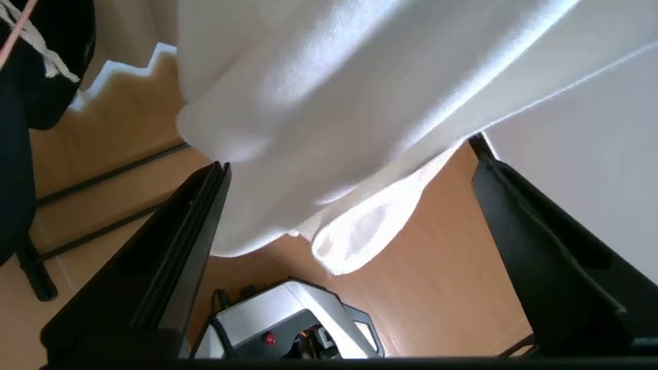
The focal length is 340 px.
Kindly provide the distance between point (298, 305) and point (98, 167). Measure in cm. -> 77.5 cm
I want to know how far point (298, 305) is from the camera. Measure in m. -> 0.925 m
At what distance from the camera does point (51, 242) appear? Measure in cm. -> 100.2 cm
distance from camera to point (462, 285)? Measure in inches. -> 54.2 in
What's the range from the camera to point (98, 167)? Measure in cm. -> 107.1 cm
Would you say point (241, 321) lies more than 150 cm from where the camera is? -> nope
